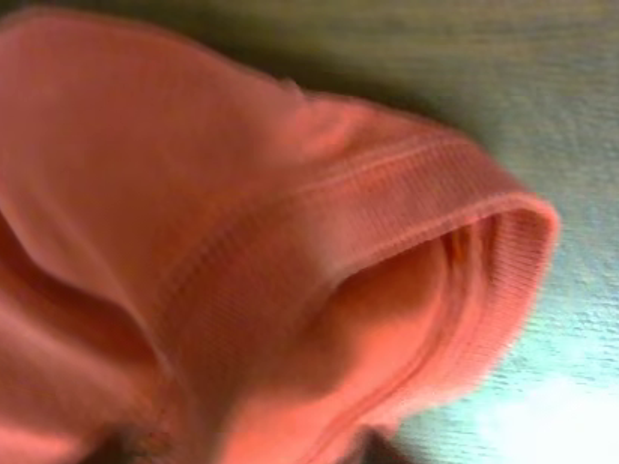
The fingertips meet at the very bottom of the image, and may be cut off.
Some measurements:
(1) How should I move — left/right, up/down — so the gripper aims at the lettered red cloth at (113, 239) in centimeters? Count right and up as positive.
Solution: [-2.8, 3.3]
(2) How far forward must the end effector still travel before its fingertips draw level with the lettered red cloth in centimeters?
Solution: 2.8
